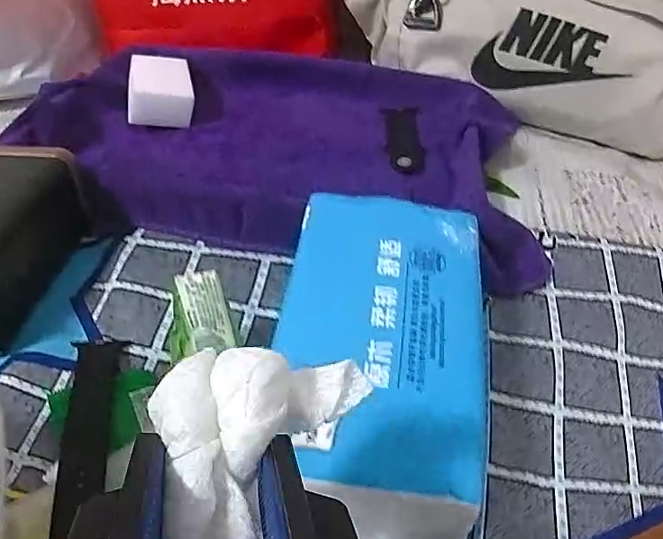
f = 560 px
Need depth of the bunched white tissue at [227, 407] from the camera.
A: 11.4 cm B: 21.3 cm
A
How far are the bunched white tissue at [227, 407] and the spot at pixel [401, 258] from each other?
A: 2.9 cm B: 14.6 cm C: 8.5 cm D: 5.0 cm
B
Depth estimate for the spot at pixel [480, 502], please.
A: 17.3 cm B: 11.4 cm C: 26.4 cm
A
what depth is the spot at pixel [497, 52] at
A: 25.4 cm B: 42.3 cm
B
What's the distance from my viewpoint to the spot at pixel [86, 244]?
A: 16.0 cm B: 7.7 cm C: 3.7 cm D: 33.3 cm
D
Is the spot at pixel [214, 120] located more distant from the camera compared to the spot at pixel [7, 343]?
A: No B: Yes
B
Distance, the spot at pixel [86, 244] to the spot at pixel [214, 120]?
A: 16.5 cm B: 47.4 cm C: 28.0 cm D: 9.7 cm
A
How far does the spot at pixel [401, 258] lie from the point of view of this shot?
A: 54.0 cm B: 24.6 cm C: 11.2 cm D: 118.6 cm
B
